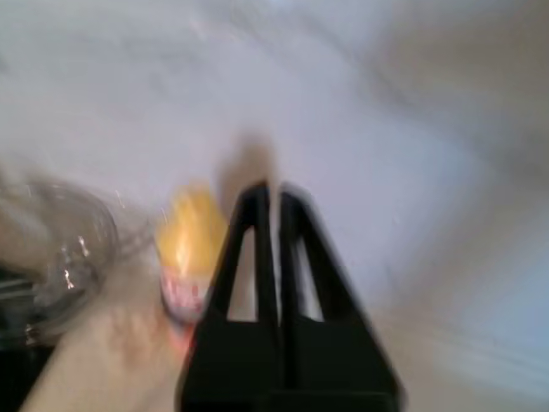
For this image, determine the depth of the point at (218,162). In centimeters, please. Approximately 36.5 cm.
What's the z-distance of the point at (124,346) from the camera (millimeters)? Approximately 422 mm.
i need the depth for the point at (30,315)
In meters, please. Approximately 0.401 m.
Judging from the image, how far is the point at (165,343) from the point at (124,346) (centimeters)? Approximately 4.3 cm.
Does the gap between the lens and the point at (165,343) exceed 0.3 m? Yes.
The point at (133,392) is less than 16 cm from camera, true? No.
